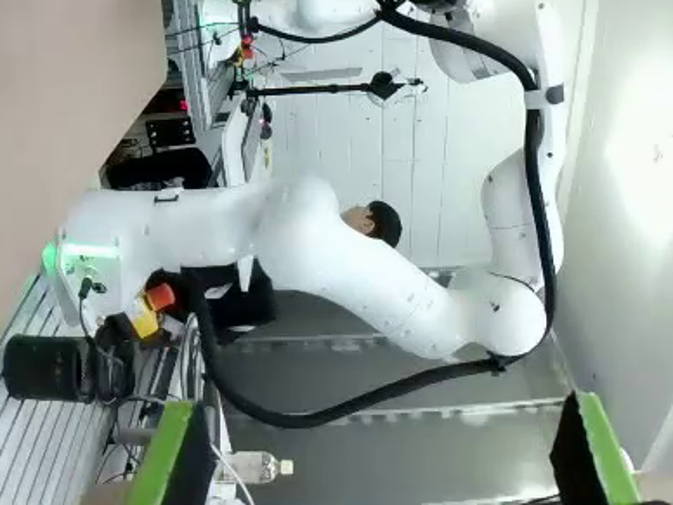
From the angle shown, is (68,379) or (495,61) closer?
(68,379)

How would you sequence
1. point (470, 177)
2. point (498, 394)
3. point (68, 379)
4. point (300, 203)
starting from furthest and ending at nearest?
1. point (470, 177)
2. point (498, 394)
3. point (300, 203)
4. point (68, 379)

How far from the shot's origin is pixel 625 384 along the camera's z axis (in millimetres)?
3550

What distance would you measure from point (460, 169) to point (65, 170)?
399.6 cm

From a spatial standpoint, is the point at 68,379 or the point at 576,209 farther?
the point at 576,209

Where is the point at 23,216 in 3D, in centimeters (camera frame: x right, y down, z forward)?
(-26.9, -3.1, 49.2)

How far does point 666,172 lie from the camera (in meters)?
3.002

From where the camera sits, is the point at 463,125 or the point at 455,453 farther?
the point at 463,125

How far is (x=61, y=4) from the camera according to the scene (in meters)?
0.556

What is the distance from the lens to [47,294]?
0.851 m

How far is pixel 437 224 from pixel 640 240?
1651 millimetres

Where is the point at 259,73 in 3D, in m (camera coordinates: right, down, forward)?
(-0.370, -0.847, 2.873)

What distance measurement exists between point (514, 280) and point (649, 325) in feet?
9.287

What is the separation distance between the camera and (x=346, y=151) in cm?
430.4

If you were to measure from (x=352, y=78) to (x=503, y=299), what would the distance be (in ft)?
6.866

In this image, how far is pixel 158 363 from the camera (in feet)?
4.302

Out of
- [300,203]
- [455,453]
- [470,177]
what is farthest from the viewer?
[470,177]

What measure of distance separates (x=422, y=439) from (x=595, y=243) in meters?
1.757

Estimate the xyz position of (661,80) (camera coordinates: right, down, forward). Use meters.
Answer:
(1.737, -0.925, 2.958)

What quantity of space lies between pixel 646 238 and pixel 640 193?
10.32 inches

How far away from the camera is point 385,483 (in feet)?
10.516

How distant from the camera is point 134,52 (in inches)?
31.34

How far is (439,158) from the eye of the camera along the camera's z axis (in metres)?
4.338
